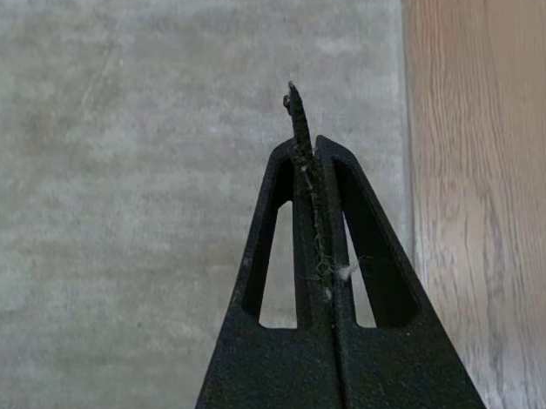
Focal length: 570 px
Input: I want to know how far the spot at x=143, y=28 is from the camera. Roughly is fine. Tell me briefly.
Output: 858 mm, roughly.
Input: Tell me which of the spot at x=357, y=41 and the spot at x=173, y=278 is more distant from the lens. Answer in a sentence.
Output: The spot at x=357, y=41 is further.
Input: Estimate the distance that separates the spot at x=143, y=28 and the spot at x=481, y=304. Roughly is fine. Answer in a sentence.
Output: My estimate is 632 mm.
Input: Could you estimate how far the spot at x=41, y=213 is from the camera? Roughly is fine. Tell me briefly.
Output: Roughly 748 mm from the viewpoint.
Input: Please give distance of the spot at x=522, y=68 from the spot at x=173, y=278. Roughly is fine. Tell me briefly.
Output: Around 606 mm.
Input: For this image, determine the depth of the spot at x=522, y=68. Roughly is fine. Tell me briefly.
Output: About 853 mm.
